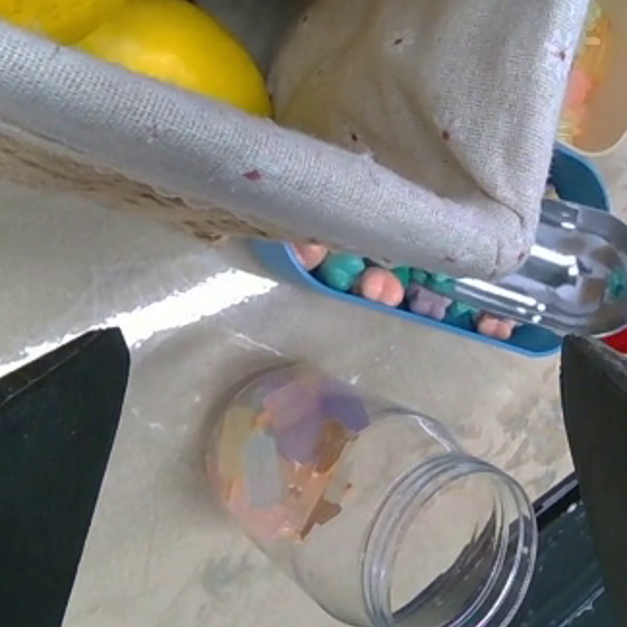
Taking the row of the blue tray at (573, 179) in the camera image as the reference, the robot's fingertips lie below it.
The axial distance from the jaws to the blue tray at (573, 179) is 8 inches.
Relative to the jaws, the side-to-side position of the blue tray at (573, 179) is 4 inches to the right.
